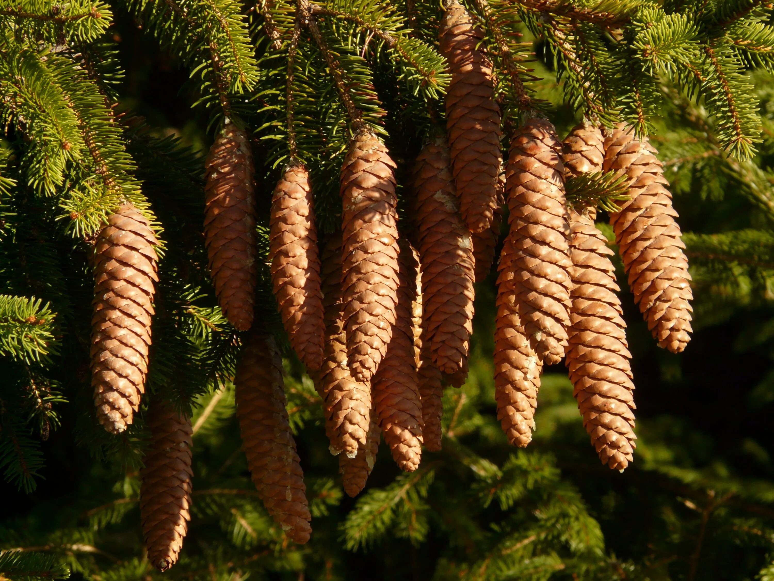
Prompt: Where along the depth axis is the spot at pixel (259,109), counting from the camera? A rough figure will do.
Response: 55 centimetres

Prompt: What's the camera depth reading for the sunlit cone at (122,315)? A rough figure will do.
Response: 48 centimetres

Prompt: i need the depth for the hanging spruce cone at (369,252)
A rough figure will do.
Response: 48 centimetres

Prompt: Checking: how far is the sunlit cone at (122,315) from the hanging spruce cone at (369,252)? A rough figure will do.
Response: 13 centimetres

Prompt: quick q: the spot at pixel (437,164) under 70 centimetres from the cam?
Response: yes

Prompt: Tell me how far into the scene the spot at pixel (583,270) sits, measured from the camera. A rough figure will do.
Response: 51 centimetres

